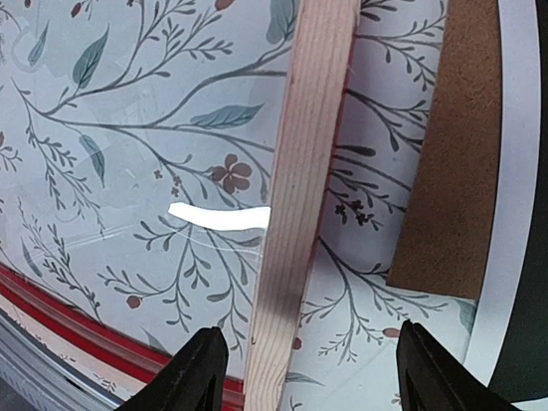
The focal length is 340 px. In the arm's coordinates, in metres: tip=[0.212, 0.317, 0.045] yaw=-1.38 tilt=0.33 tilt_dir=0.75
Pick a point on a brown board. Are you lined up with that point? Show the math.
Brown board: at (446, 234)
Where the gripper would land: (325, 287)
Offset right in the picture ~ 0.044 m
Offset up in the picture ~ 0.024 m
Picture right, in the arm's axes = (cos(yaw), sin(yaw)) = (cos(-1.38), sin(-1.38)) = (0.190, -0.982)
Picture up, in the arm's axes = (-sin(yaw), cos(yaw)) = (0.982, 0.190)
Move = offset right * picture right + offset up * picture up = 0.044 * (0.190, -0.982) + 0.024 * (0.982, 0.190) = (0.032, -0.039) m
New position = tip + move = (0.212, 0.317) + (0.032, -0.039) = (0.244, 0.278) m
Length of the move = sqrt(0.032**2 + (-0.039)**2) = 0.050 m
Lined up (within 0.02 m)? 0.050 >= 0.02, so no
